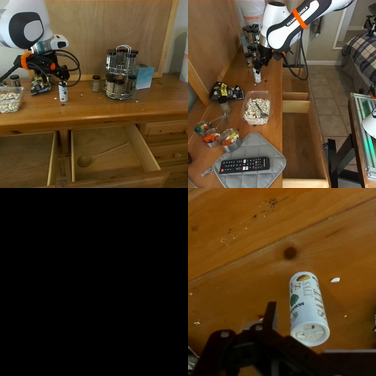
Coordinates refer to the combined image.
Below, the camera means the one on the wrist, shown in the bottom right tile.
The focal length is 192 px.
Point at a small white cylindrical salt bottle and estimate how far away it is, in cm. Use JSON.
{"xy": [308, 302], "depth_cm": 21.5}
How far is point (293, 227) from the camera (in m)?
0.221
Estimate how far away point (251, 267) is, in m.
0.252
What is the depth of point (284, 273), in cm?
26.0
